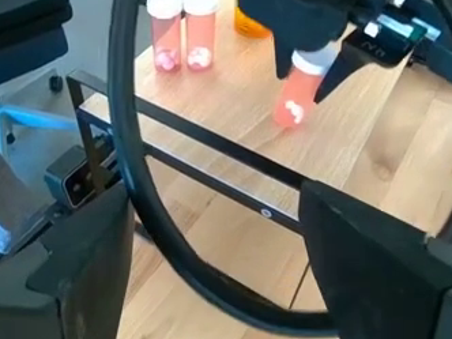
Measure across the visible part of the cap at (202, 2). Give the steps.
True size ≈ 2.5 cm
Edge pixels: (184, 2), (218, 2)
Size in the image = 218 - 184 = 34 px
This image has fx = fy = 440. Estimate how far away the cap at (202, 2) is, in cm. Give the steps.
Distance = focal length · true size / size in the image = 440 · 2.5 / 34 = 32.4 cm
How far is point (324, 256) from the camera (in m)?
0.093
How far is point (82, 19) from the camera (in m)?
1.992
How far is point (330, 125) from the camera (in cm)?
32.1
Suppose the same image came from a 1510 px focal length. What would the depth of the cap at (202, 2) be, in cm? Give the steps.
Distance = focal length · true size / size in the image = 1510 · 2.5 / 34 = 111.0 cm
